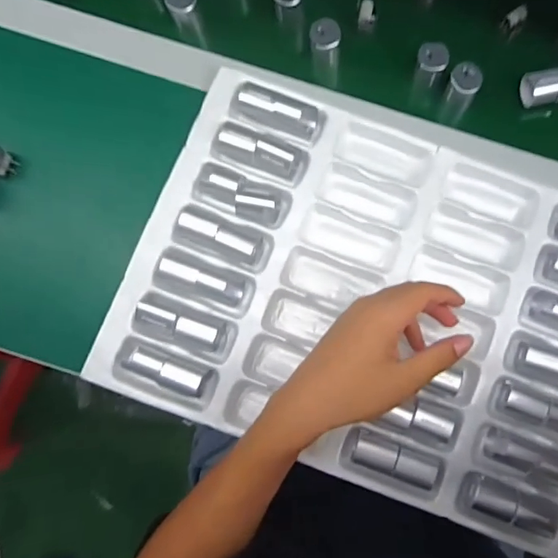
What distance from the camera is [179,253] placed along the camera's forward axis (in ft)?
1.44

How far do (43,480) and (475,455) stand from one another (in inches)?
41.70

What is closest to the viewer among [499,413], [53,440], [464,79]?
[499,413]

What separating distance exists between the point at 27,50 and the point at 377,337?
0.53 meters

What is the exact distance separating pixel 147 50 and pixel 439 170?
1.470 feet

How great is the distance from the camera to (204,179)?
17.46 inches

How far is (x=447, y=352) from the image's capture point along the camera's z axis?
1.068ft

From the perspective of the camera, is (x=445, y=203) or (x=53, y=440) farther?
(x=53, y=440)

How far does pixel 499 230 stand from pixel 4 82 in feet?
1.84

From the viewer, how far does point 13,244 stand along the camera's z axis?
2.112ft

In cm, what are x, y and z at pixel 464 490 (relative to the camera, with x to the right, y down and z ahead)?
(16.4, 18.7, 38.7)

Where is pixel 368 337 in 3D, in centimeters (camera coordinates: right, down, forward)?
(6.5, 4.2, 32.8)

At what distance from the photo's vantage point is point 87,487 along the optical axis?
3.728 ft

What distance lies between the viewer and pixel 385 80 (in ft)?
2.33

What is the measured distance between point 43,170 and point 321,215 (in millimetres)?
376

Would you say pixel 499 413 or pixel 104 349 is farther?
pixel 104 349

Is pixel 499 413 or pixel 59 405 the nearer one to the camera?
pixel 499 413

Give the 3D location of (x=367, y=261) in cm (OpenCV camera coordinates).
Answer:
(8.7, -1.6, 44.4)

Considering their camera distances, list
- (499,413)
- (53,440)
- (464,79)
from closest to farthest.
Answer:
1. (499,413)
2. (464,79)
3. (53,440)

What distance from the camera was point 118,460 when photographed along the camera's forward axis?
3.765ft

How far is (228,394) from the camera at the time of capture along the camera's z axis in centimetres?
42.1

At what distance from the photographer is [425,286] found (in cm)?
34.0

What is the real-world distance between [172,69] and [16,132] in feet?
0.70
